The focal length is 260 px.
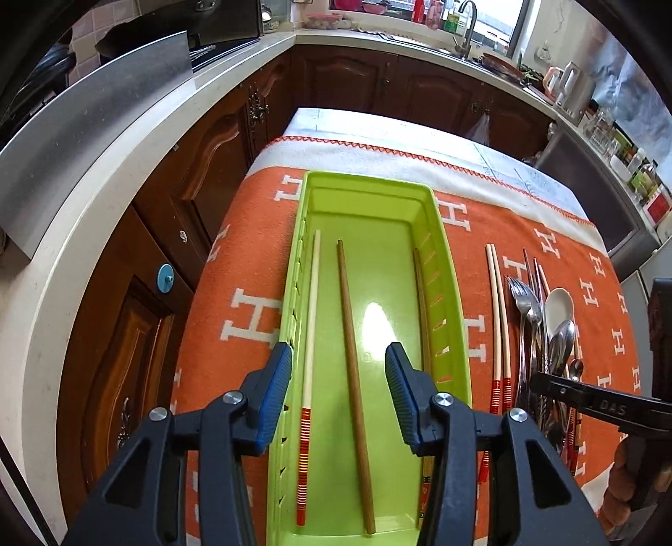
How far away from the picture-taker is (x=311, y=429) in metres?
0.155

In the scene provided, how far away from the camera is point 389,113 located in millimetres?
801

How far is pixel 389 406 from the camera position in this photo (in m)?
0.168

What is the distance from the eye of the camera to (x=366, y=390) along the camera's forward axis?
0.173 meters

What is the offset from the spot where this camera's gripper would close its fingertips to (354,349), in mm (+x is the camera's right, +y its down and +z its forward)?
(15, 12, 54)

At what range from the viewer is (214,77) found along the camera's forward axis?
0.247m

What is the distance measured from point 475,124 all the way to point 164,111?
3.431 ft

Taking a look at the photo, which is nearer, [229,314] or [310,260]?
[229,314]

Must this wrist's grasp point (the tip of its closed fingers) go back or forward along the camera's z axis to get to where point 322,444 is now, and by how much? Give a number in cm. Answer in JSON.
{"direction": "forward", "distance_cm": 2.0}

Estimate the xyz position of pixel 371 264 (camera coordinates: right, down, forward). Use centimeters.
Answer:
(3.3, -1.8, 22.4)

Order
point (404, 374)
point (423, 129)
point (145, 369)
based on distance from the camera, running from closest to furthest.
point (404, 374)
point (145, 369)
point (423, 129)

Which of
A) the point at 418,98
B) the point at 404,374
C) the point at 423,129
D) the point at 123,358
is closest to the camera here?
the point at 404,374

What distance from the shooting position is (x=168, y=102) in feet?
0.667

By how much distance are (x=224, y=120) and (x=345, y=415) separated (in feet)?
1.513

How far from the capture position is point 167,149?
0.201 metres

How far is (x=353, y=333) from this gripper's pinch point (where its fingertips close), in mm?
62

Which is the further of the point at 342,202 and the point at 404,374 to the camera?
the point at 342,202

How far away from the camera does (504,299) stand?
22.3cm

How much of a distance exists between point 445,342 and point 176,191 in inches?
13.38

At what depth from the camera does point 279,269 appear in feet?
0.702

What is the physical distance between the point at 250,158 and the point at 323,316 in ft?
1.600

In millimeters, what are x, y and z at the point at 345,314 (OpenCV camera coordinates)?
(8, 23, 197)

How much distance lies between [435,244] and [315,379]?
14.2cm

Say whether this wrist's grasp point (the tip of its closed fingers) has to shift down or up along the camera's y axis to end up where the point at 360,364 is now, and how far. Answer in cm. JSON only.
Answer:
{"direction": "down", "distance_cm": 2.3}

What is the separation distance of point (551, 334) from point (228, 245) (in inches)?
13.73

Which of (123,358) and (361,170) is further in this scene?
(361,170)

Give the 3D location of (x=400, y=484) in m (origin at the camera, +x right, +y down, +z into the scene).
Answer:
(0.047, 0.141, 0.139)
